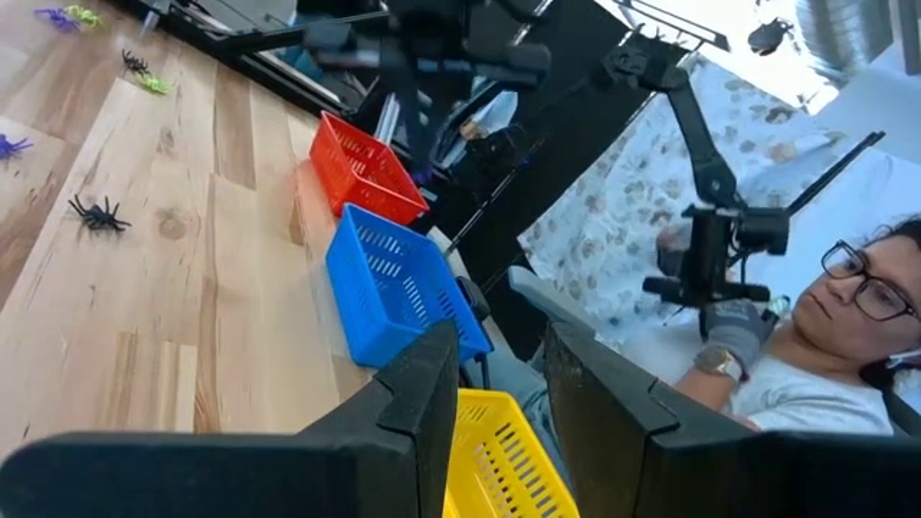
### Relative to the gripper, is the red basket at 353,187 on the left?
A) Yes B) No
A

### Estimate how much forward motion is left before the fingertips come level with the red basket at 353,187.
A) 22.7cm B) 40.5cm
B

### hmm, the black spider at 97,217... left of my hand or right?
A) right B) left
B

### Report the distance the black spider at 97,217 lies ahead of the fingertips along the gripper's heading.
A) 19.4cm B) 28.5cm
A

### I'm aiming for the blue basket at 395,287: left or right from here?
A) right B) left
B

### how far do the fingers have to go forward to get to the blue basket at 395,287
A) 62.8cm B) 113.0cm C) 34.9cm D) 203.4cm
C

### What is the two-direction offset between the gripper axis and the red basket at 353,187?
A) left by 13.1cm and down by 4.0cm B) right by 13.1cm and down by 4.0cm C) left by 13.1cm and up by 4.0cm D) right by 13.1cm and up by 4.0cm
A

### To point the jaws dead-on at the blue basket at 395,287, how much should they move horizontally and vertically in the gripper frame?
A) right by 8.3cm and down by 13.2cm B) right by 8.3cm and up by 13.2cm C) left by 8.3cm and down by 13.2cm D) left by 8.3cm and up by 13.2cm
C

